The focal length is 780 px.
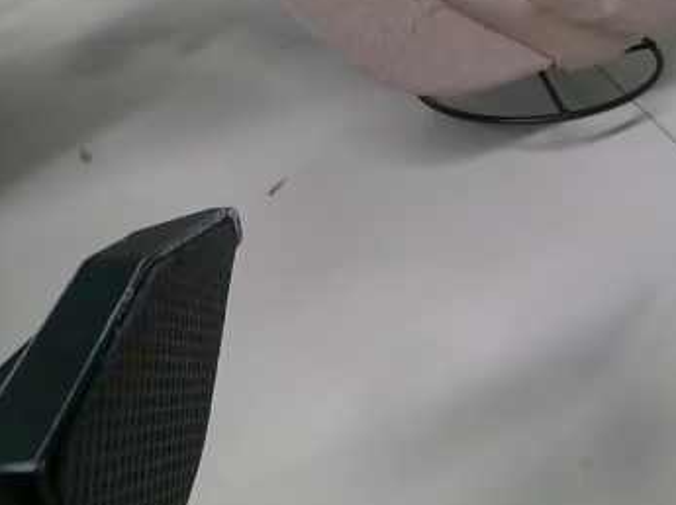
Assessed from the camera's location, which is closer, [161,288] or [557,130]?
[161,288]

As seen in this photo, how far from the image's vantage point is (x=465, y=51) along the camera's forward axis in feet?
0.95

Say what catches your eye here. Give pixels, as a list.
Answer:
- hat stand (553, 91)

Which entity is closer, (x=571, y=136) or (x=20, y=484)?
(x=20, y=484)

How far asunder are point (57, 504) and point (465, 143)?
32.0 cm

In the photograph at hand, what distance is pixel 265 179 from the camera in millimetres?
353

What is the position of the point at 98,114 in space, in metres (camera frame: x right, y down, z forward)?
(-0.116, -0.068, 0.381)

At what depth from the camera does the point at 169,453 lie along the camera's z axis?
0.08m

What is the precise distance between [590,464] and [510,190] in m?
0.13

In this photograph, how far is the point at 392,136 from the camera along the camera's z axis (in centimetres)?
36.7

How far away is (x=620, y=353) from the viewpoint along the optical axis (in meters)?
0.29

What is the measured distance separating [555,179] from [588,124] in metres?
0.04

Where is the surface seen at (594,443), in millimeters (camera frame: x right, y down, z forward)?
(87, 65, 263)

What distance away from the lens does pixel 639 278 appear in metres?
0.31

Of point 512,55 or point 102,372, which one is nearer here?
point 102,372

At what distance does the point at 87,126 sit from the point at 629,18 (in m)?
0.25

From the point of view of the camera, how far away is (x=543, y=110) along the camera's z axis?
1.225 ft

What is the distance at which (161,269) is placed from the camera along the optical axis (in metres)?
0.08
